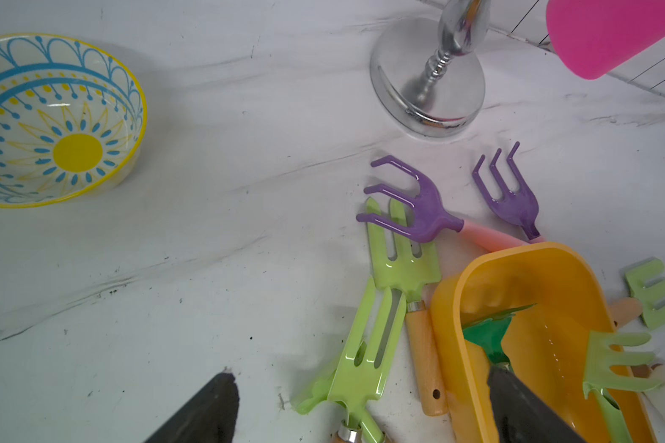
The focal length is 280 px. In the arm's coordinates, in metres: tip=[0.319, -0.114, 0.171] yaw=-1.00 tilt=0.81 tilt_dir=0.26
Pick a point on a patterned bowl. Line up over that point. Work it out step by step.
Patterned bowl: at (41, 115)
Where the gripper would land: (297, 339)
Offset right in the image: about -0.202 m
Offset up in the image: about 0.157 m
Image right, in the arm's axes = (cos(yaw), sin(yaw)) = (cos(-1.00), sin(-1.00)) = (0.540, -0.841)
Image up, in the arm's axes = (-sin(yaw), cos(yaw)) = (0.841, 0.540)
Move = offset right * image right + offset up * image up = -0.202 * (0.540, -0.841) + 0.157 * (0.841, 0.540) = (0.023, 0.255) m
Target = tip + move = (0.319, -0.114) + (0.023, 0.255) = (0.342, 0.141) m
Length of the move = sqrt(0.023^2 + 0.255^2) = 0.256 m
Already lined up (within 0.02 m)? 0.256 >= 0.02, so no
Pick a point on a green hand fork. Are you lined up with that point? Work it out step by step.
Green hand fork: at (405, 274)
Where the gripper would land: (297, 339)
Offset right in the image: about 0.100 m
Offset up in the image: about 0.054 m
Image right, in the arm's axes = (cos(yaw), sin(yaw)) = (cos(-1.00), sin(-1.00)) = (0.540, -0.841)
Image up, in the arm's axes = (-sin(yaw), cos(yaw)) = (0.841, 0.540)
Move = offset right * image right + offset up * image up = 0.100 * (0.540, -0.841) + 0.054 * (0.841, 0.540) = (0.099, -0.055) m
Target = tip + move = (0.319, -0.114) + (0.099, -0.055) = (0.418, -0.169) m
Length of the move = sqrt(0.099^2 + (-0.055)^2) = 0.113 m
Lined up (within 0.02 m)? 0.113 >= 0.02, so no
